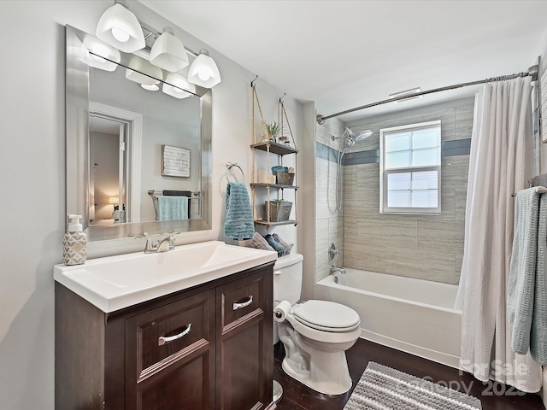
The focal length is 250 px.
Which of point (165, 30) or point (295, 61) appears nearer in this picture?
point (165, 30)

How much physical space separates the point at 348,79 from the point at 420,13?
2.60 ft

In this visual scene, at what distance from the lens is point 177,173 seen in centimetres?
154

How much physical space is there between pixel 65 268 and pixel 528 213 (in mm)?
2141

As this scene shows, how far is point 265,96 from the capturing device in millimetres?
2154

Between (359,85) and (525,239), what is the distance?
166 centimetres

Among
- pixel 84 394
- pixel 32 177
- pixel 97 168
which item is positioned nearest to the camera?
pixel 84 394

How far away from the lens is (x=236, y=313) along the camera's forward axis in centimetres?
115

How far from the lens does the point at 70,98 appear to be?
108cm

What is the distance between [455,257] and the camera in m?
2.55

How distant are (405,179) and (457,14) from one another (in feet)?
5.59

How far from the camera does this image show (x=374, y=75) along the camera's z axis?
2.09 metres

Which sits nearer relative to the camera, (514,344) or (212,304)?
(212,304)

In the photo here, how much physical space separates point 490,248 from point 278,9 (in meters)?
2.07

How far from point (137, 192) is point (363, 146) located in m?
2.60

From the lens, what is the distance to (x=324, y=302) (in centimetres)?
194

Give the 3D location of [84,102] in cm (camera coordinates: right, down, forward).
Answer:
(-84, -46, 113)

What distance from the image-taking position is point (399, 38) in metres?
1.61

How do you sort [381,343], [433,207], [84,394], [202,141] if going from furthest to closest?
[433,207] > [381,343] > [202,141] > [84,394]

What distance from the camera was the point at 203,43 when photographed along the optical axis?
1.65 m

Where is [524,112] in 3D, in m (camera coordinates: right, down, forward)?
(1.66, -0.61, 1.69)

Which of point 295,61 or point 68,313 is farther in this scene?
point 295,61

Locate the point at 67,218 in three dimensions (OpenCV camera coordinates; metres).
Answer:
(-0.87, 0.06, 1.08)
